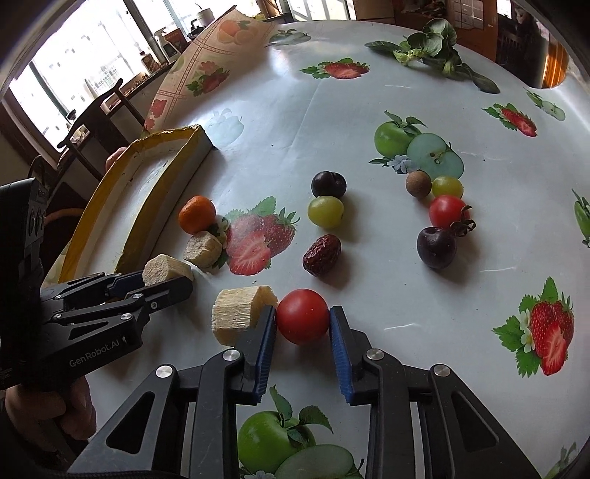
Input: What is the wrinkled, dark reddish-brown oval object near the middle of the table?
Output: It looks like a dried red date.
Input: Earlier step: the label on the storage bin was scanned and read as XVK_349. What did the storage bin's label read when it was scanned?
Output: The storage bin's label read XVK_349.
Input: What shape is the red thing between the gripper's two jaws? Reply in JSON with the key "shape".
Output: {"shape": "round"}
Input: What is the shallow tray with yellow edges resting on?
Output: The covered table
Input: Quick one: depth of the red tomato at pixel <302, 316>?
Output: 109 mm.
